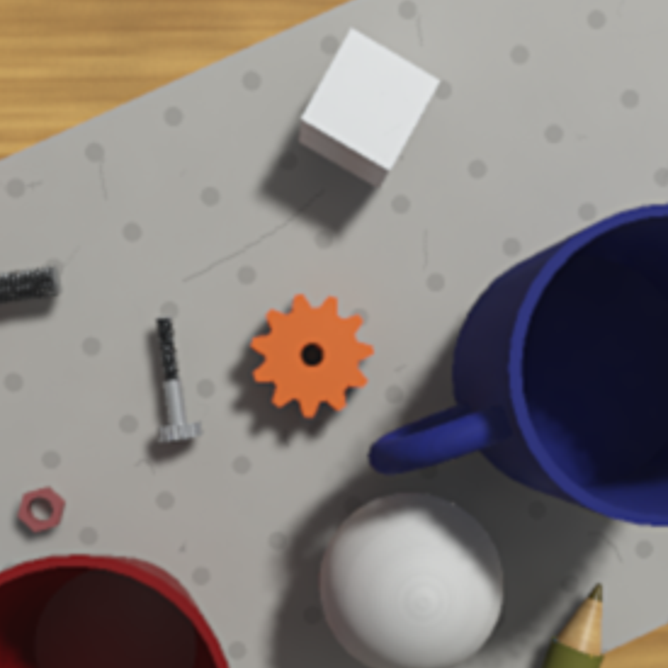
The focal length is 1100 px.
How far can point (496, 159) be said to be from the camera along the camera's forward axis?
37.1 cm

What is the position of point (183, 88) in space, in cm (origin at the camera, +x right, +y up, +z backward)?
(-4.9, 7.8, -36.6)

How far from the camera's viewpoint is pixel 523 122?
1.220 feet

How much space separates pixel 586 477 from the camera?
1.190ft

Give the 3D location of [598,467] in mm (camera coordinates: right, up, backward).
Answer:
(88, -44, -363)

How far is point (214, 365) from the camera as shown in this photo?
362 mm

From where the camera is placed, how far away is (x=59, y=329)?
359 mm

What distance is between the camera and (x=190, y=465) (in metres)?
0.359

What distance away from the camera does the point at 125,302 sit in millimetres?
361

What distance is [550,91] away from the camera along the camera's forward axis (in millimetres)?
373
